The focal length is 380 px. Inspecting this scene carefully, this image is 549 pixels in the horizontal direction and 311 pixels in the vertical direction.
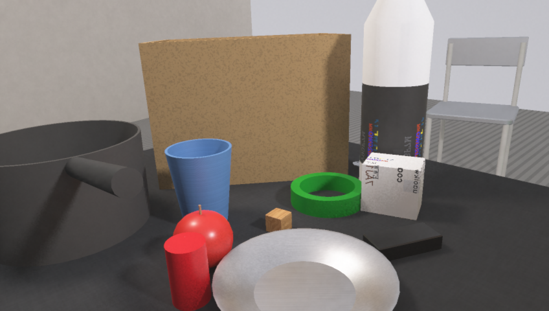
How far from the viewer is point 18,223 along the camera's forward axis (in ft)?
1.29

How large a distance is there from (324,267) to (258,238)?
0.07m

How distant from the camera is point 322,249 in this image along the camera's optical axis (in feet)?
1.31

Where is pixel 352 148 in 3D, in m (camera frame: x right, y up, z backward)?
(0.155, 0.013, -0.759)

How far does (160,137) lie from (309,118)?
22.7 centimetres

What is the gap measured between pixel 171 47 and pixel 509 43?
2.28 metres

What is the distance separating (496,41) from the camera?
7.296 ft

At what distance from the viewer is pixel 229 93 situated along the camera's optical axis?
1.843 ft

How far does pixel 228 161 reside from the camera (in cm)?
46.3

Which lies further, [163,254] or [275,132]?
[275,132]

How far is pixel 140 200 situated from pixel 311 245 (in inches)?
8.78

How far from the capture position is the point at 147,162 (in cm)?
72.5

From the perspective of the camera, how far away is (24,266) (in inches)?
16.18

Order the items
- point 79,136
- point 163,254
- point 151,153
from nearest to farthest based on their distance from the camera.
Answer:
point 163,254 < point 79,136 < point 151,153

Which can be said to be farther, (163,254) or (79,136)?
(79,136)

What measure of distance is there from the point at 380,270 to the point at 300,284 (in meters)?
0.07

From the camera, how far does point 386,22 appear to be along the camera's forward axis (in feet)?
1.55

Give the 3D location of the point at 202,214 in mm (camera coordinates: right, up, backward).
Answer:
(-72, -60, -386)

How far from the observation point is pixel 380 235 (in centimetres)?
41.0

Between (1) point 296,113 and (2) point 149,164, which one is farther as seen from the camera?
(2) point 149,164

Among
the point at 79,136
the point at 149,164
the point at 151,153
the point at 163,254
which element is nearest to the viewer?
the point at 163,254

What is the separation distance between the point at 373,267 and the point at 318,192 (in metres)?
0.21

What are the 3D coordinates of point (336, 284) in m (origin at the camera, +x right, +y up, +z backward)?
(0.057, -0.120, -0.356)
